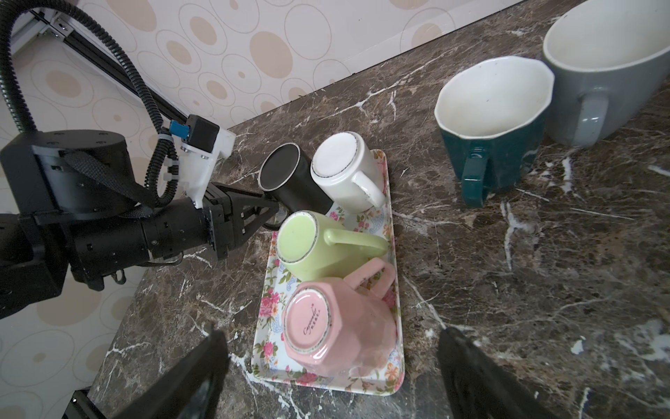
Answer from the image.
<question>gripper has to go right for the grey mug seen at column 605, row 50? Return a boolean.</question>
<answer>true</answer>
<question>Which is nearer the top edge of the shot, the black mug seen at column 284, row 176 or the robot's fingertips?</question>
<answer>The black mug seen at column 284, row 176 is nearer the top of the shot than the robot's fingertips.</answer>
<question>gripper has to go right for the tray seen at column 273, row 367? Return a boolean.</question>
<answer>false</answer>
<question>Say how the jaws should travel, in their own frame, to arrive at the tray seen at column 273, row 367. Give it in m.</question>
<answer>The hand-frame displacement from the fingertips to the tray seen at column 273, row 367 is 0.083 m to the left, 0.231 m down and 0.129 m forward.</answer>
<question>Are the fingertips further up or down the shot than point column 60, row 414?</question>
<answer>In the shot, the fingertips appear further up.</answer>
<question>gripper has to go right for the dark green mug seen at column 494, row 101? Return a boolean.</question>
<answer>true</answer>
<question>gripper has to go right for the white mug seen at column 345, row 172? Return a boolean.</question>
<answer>true</answer>
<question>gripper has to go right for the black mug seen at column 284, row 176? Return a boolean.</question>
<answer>false</answer>
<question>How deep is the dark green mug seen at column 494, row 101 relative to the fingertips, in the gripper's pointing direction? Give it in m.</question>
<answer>I'd say 0.196 m.</answer>
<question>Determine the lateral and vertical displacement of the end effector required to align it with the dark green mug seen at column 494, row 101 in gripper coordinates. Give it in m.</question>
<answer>Move 0.161 m to the right and 0.072 m up.</answer>
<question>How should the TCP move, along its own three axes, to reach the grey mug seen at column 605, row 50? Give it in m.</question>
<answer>Using the gripper's own axes, the move from the fingertips to the grey mug seen at column 605, row 50 is 0.248 m to the right, 0.113 m up and 0.192 m forward.</answer>
